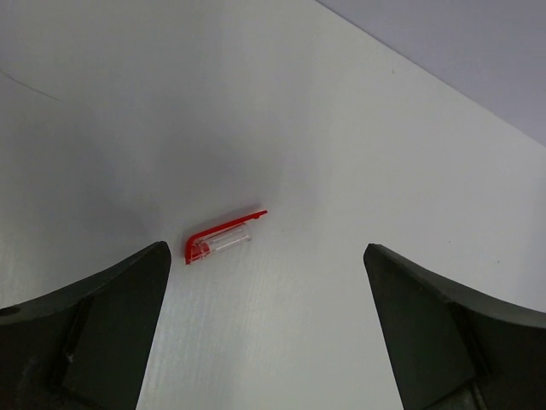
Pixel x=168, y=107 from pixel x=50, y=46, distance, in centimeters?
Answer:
4.7 cm
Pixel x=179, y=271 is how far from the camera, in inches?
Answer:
6.5 in, roughly.
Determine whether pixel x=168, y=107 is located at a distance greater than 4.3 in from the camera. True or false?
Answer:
True
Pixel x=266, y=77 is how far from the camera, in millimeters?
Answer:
Its depth is about 176 mm.
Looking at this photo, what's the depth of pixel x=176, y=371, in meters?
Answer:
About 0.173 m.
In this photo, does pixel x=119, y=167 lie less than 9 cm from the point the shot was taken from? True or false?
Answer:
False
